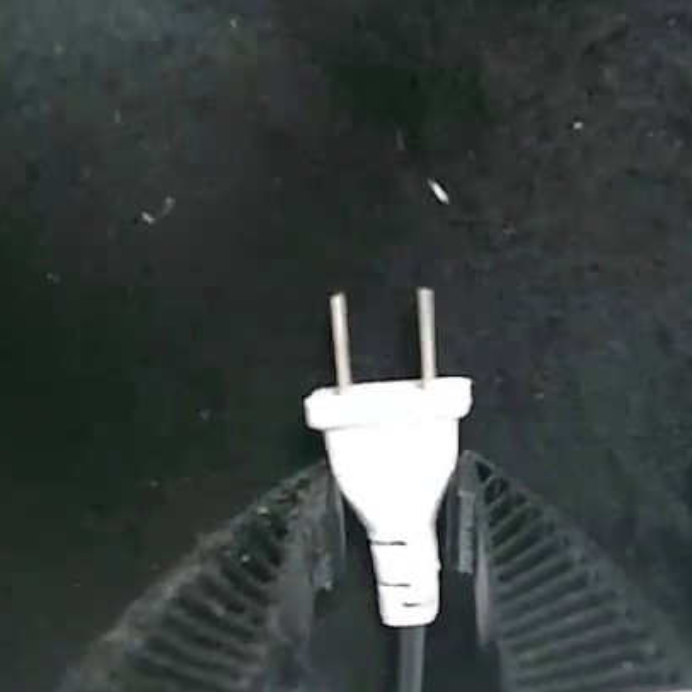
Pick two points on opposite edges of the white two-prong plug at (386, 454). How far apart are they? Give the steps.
Actual size ≈ 2.0 cm
Endpoints: (326, 445), (454, 465)
Apparent size = √((454 − 326)² + (465 − 445)²) = 130 px
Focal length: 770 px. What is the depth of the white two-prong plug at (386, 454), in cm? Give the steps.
Depth = focal length × actual size / apparent size = 770 × 2.0 / 130 = 11.8 cm
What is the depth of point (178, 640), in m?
0.089
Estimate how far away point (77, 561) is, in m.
0.126
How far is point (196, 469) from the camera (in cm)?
12.4
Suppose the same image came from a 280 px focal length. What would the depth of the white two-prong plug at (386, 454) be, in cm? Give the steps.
Depth = focal length × actual size / apparent size = 280 × 2.0 / 130 = 4.3 cm
